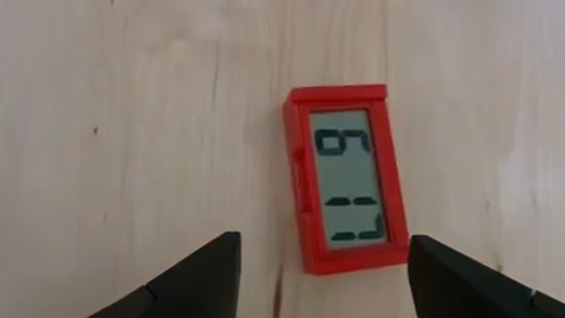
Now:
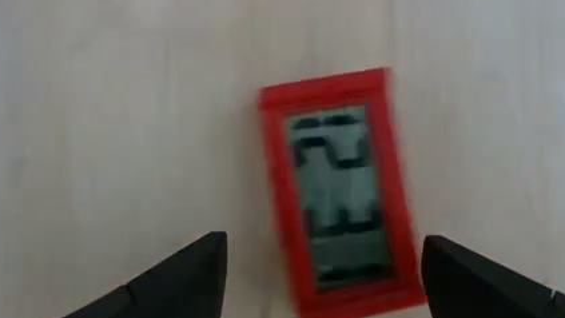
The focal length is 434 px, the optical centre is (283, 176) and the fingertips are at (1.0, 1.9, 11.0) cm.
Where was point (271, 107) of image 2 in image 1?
[300, 103]
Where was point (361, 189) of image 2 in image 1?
[363, 172]
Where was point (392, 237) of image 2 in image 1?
[385, 210]
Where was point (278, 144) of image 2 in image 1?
[303, 132]
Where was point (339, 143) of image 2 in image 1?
[349, 137]
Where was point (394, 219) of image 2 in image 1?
[388, 197]
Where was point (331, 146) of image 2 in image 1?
[343, 138]
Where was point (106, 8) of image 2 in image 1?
[174, 24]
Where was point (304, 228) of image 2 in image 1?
[320, 197]
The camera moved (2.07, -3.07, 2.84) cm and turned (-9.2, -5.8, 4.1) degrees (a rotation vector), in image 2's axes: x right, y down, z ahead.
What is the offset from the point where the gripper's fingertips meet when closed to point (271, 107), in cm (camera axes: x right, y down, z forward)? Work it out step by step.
In image 1: (300, 103)
Lens distortion: small
Without the rotation = (300, 103) rotated by (9.2, 5.8, -4.1) degrees = (338, 25)
Disparity in y = 25 − 107 = -82 px
Pixels from centre = 25 − 176 = -151 px
Depth = (focal length × move down − pixels from centre × move ahead) ÷ disparity = (434 × (-3.07) − (-151) × 2.84) ÷ (-82) = (-1332.38 − (-428.84)) ÷ (-82) = -903.54 ÷ (-82) = 11.0 cm
Right of the camera = (x − centre x) × depth ÷ focal length = (271 − 283) × 11.0 ÷ 434 = -0.3 cm
Down from the camera = (y − centre y) × depth ÷ focal length = (107 − 176) × 11.0 ÷ 434 = -1.7 cm
Offset = (right, down, depth) − fingertips = (-0.3, -1.7, 11.0) − (1.0, 1.9, 11.0) = (-1.3, -3.6, 0.0) cm
Between the fingers? no
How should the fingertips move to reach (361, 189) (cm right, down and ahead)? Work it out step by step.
In image 1: (363, 172)
Lens distortion: small
Without the rotation = (363, 172) rotated by (9.2, 5.8, -4.1) degrees = (408, 93)
Disparity in y = 93 − 189 = -96 px
Pixels from centre = 93 − 176 = -83 px
Depth = (focal length × move down − pixels from centre × move ahead) ÷ disparity = (434 × (-3.07) − (-83) × 2.84) ÷ (-96) = (-1332.38 − (-235.72)) ÷ (-96) = -1096.66 ÷ (-96) = 11.4 cm
Right of the camera = (x − centre x) × depth ÷ focal length = (361 − 283) × 11.4 ÷ 434 = 2.0 cm
Down from the camera = (y − centre y) × depth ÷ focal length = (189 − 176) × 11.4 ÷ 434 = 0.3 cm
Offset = (right, down, depth) − fingertips = (2.0, 0.3, 11.4) − (1.0, 1.9, 11.0) = (1.0, -1.6, 0.4) cm
Between the fingers? maybe
